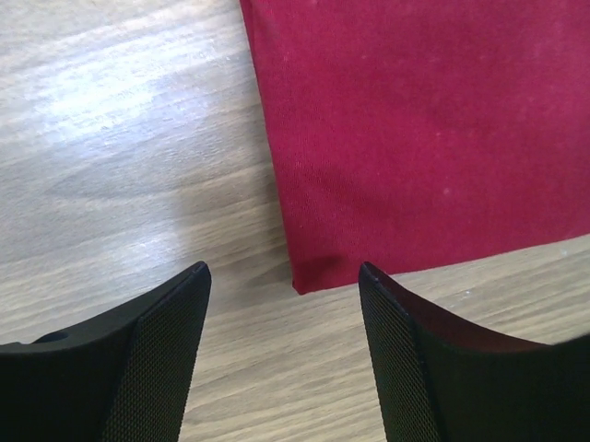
Q: Seen from the camera, which is farther off, point (458, 243) or point (211, 67)?
A: Point (458, 243)
Q: Distance of point (17, 198) from the lens?
A: 151mm
Q: Does the camera see point (162, 381) from a shorter distance than point (288, 88)?
A: Yes
